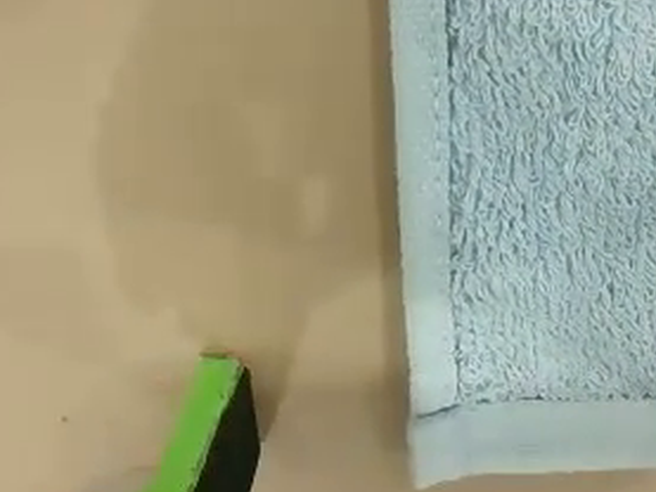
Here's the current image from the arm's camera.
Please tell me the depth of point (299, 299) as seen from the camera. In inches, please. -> ~5.5 inches
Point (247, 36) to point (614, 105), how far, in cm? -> ~5.4 centimeters
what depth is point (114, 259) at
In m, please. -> ~0.140 meters
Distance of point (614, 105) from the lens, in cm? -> ~11.8 centimeters
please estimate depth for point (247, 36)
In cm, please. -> ~11.9 centimeters
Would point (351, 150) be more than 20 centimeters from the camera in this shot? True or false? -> False
